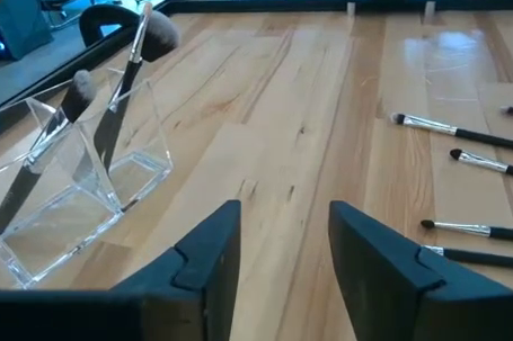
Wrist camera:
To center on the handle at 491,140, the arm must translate right.
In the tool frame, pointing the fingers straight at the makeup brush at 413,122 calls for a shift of 12 centimetres to the right and 2 centimetres down.
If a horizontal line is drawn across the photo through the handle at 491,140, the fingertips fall below it.
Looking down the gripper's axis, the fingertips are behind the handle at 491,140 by 17 centimetres.
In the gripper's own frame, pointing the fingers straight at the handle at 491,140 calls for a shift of 17 centimetres to the right and 3 centimetres down.
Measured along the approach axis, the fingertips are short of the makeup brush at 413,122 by 20 centimetres.
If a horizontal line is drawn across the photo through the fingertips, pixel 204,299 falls below it.
